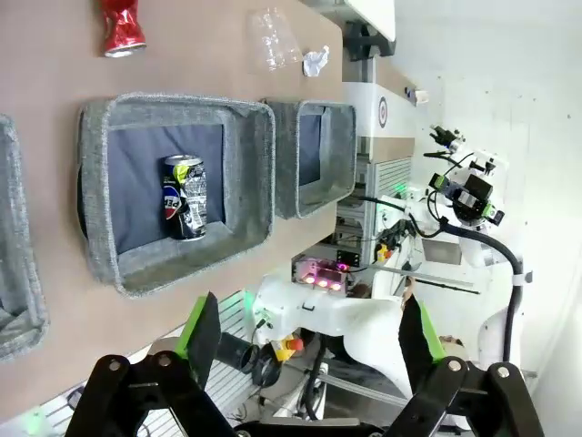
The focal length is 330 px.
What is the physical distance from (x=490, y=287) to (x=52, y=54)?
3.460 metres

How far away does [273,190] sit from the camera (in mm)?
522

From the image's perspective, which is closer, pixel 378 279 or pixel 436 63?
pixel 378 279

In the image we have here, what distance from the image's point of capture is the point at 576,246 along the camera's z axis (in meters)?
2.326

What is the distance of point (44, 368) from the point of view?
0.296m

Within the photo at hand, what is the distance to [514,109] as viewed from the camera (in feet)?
7.949

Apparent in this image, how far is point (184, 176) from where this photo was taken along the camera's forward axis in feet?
1.361

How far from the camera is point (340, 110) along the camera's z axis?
775 millimetres

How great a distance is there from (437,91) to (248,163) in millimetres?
2910

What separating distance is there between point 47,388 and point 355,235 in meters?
1.748

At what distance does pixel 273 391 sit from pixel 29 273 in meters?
1.043

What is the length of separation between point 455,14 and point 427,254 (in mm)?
2264

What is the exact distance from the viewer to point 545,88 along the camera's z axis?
2.188 metres

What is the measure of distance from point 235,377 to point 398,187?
1.785 meters

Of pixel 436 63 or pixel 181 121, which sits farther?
pixel 436 63

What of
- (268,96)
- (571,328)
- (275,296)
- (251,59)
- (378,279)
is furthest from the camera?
(571,328)

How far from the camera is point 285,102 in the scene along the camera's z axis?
1.811 ft

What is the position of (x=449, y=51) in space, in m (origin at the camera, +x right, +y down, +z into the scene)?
(1.464, -1.616, 2.589)

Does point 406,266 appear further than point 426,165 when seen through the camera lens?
No

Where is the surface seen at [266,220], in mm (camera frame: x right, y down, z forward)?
(-45, -4, 537)

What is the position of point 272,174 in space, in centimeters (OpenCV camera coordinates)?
(-3.5, -7.6, 51.6)

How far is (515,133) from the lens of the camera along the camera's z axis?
2.480m

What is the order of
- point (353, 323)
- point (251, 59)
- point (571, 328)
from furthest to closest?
point (571, 328), point (353, 323), point (251, 59)
